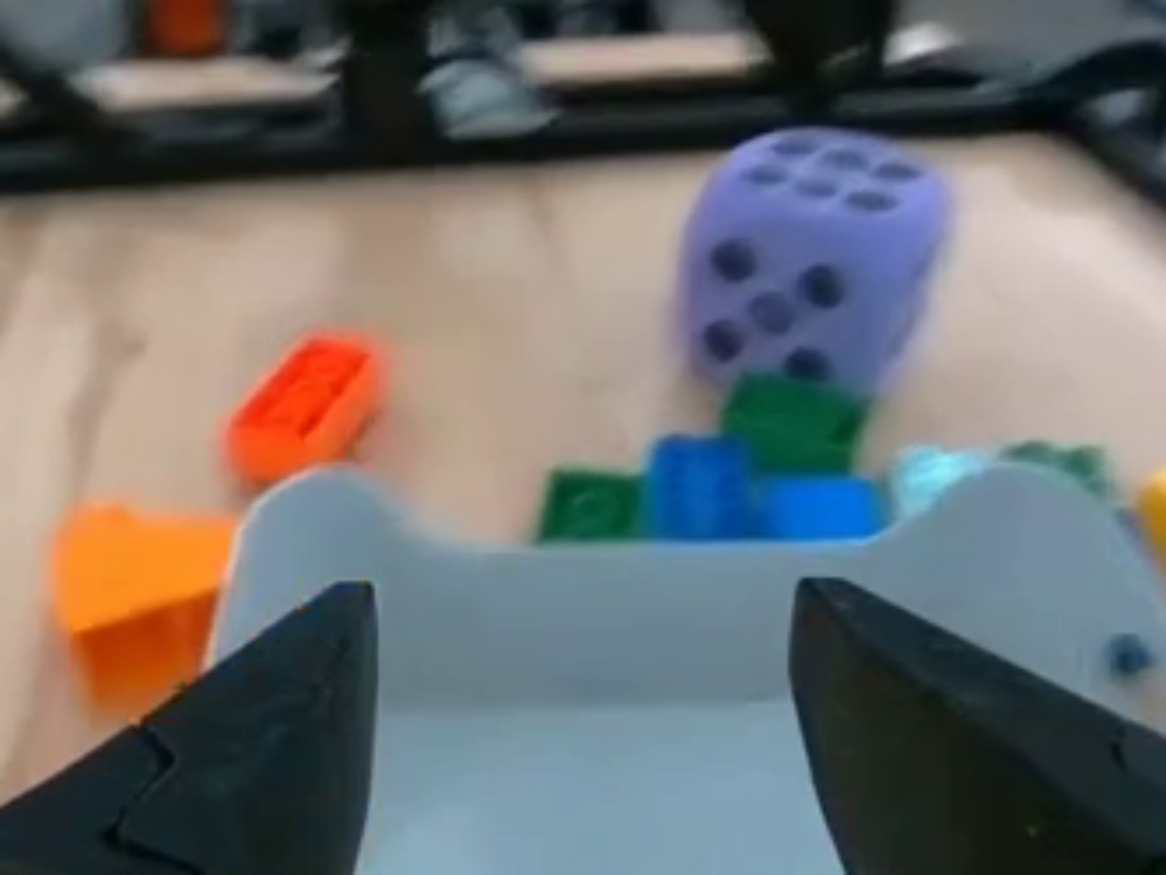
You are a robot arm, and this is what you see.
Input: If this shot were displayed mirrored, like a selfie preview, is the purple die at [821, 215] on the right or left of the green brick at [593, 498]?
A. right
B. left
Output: B. left
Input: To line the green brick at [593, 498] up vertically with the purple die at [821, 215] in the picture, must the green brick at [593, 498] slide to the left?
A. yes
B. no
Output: B. no
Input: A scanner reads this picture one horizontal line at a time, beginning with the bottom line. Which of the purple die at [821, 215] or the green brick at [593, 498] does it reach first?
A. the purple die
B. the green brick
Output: B. the green brick
